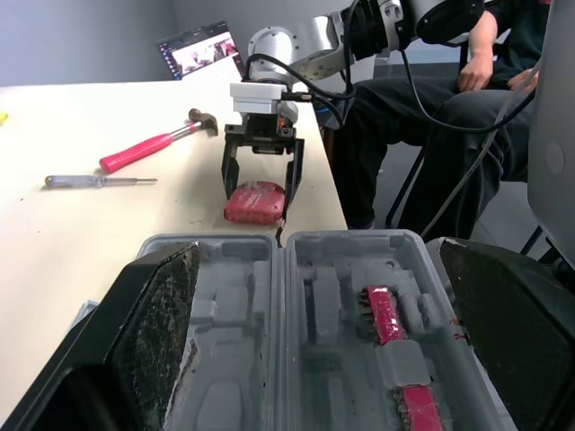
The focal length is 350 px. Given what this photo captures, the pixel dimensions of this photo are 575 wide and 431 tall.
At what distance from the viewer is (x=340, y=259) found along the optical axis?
301 mm

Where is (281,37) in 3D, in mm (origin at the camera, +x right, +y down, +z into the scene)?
(-9, -178, 353)

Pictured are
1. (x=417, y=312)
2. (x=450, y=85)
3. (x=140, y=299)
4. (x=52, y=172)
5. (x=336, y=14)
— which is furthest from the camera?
(x=450, y=85)

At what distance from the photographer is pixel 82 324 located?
0.061 metres

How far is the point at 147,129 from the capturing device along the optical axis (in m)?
0.521

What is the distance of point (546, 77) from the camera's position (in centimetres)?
20.7

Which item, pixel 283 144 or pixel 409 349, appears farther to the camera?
pixel 283 144

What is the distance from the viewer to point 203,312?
260 mm

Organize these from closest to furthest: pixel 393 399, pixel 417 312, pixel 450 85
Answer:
1. pixel 393 399
2. pixel 417 312
3. pixel 450 85

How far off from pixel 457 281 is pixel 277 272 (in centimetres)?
19.5

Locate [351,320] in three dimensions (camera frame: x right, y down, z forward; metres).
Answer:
(0.044, 0.075, 0.252)

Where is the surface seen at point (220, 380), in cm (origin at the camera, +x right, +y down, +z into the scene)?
(-4.4, 10.4, 22.1)

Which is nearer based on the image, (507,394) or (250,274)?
(507,394)

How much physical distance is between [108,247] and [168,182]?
0.111m

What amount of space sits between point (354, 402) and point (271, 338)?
0.064 m

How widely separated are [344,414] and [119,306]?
0.184m

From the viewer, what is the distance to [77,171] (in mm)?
436

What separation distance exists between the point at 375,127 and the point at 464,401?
3.163ft

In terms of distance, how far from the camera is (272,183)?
14.80 inches

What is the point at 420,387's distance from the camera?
206 mm

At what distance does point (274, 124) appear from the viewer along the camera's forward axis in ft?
1.141

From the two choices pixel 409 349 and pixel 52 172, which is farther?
pixel 52 172

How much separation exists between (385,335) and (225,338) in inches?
4.28
